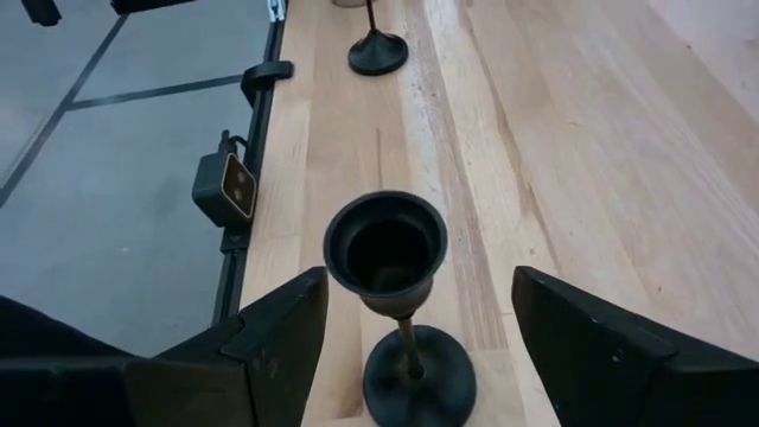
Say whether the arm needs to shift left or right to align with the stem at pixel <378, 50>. left
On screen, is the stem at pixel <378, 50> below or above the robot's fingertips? above
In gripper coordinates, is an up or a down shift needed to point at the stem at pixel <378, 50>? up
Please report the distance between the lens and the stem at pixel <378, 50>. 0.422 m
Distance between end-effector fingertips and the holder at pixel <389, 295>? 0.015 m
